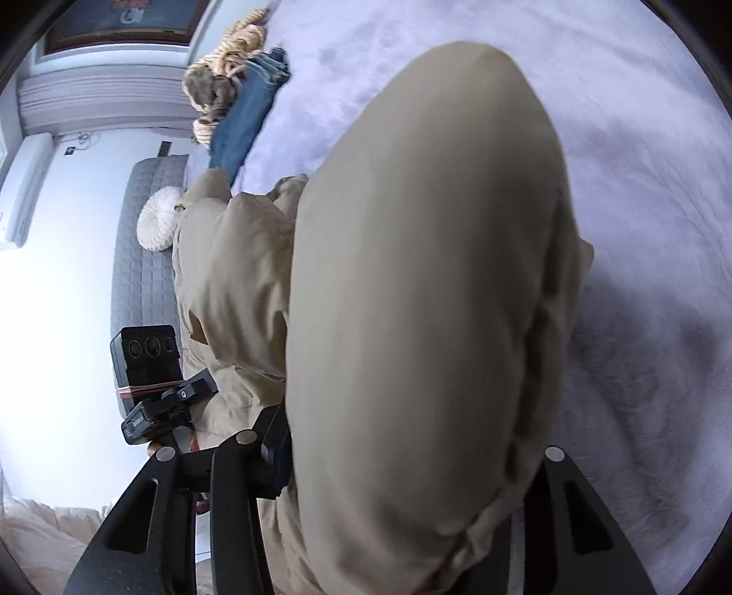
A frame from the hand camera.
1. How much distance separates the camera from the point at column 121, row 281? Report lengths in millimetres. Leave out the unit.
1175
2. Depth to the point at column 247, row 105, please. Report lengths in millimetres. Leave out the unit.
508
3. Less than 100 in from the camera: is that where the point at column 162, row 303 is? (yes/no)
yes
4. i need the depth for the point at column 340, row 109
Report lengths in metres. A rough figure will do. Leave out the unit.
0.25
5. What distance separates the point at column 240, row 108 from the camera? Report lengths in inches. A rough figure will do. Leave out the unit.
21
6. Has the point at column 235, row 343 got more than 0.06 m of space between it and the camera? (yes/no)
yes
